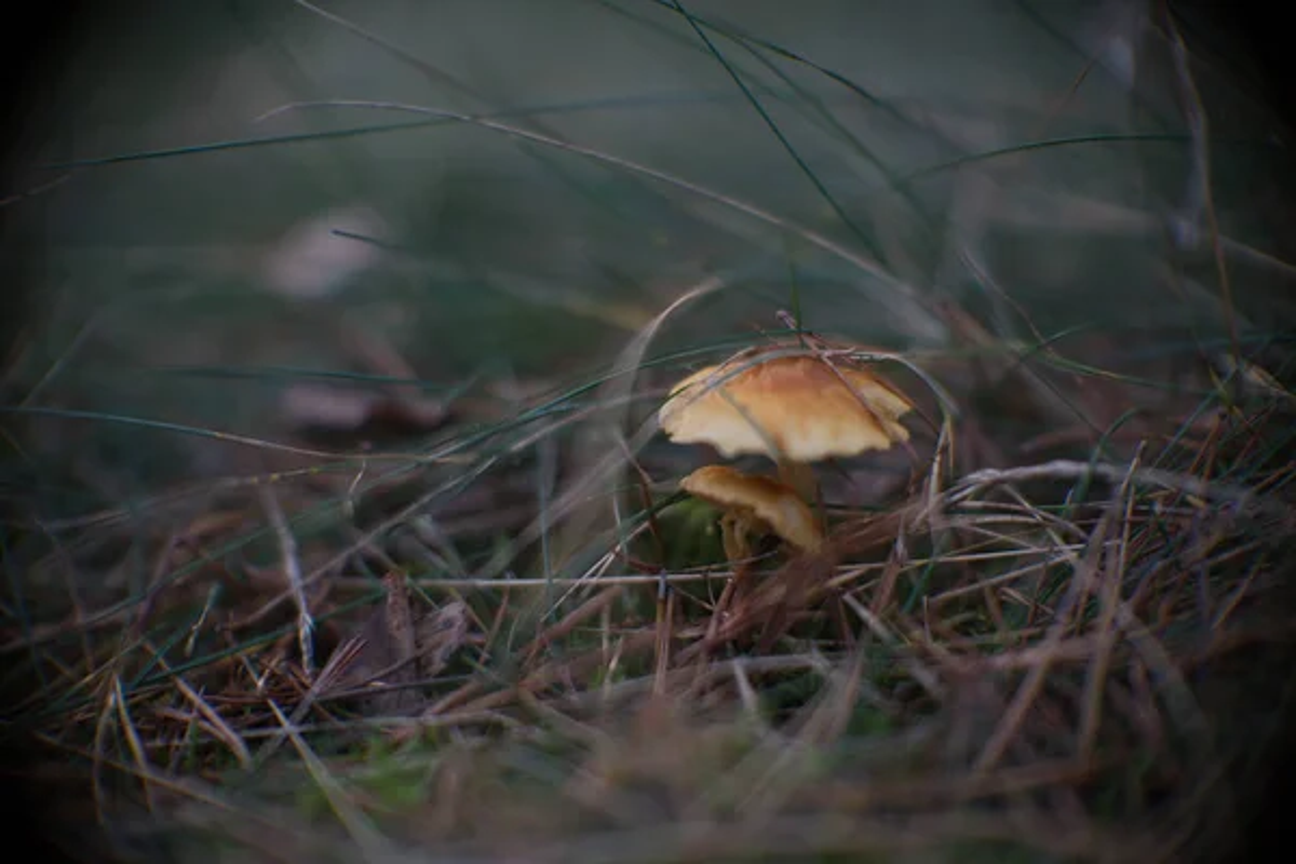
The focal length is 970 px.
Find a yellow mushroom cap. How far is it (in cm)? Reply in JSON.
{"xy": [787, 409], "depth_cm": 16.1}
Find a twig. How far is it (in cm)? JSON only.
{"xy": [292, 577], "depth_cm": 19.3}
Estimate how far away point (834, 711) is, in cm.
15.0
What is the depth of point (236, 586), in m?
0.21
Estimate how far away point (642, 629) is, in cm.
18.0
